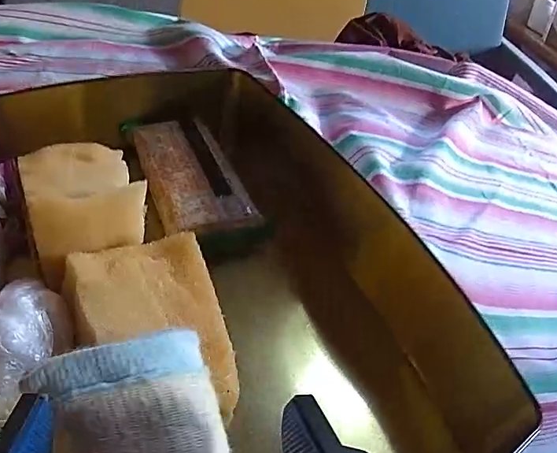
The z-distance from the camera to the spot at pixel (378, 369) is 8.9 inches.
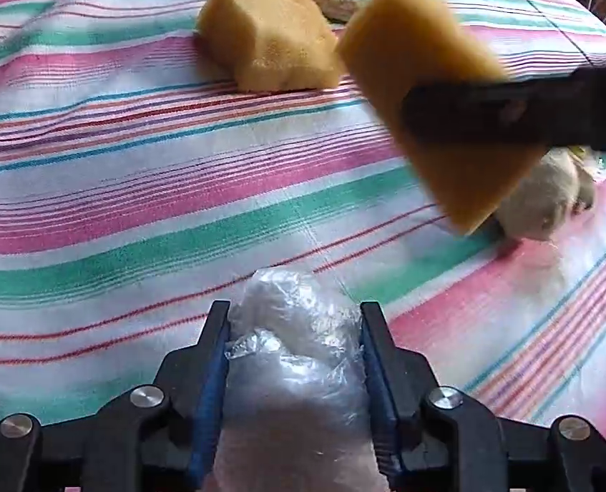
The z-distance from the camera to the spot at pixel (373, 360) is 3.7 inches.
